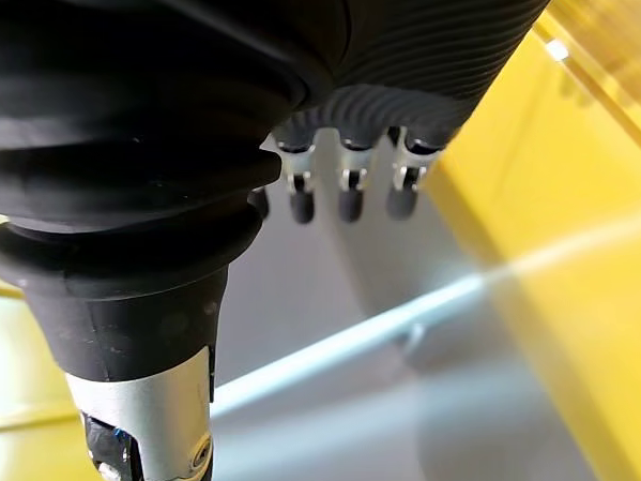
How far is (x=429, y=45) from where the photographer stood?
2.98 inches

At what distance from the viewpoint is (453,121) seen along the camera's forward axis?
0.106 meters

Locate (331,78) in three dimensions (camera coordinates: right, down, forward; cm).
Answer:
(0.2, -3.2, 6.6)

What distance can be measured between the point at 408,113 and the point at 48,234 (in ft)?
0.309

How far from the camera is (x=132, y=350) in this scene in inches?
2.57

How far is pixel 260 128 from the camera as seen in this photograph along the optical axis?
0.210ft

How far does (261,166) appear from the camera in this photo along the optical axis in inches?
2.57

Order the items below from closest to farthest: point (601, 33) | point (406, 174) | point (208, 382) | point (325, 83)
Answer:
point (325, 83)
point (208, 382)
point (406, 174)
point (601, 33)

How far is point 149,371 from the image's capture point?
0.227ft

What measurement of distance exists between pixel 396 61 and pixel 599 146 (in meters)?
0.241

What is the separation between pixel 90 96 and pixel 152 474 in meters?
0.090

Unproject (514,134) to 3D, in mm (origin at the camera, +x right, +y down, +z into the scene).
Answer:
(174, -95, 306)

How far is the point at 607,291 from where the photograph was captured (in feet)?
0.893

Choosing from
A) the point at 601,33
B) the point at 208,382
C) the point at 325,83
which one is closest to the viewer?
the point at 325,83

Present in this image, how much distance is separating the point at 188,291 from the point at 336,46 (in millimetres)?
56

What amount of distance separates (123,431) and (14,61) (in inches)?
3.00

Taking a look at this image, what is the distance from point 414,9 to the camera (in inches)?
2.63

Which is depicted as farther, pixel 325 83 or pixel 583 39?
pixel 583 39

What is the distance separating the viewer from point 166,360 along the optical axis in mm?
70

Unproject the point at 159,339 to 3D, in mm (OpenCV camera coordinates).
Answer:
(-34, 21, 67)

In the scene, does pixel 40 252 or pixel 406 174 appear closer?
pixel 40 252

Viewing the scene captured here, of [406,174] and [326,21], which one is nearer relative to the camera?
[326,21]

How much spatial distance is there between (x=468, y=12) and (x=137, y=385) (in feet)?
0.348
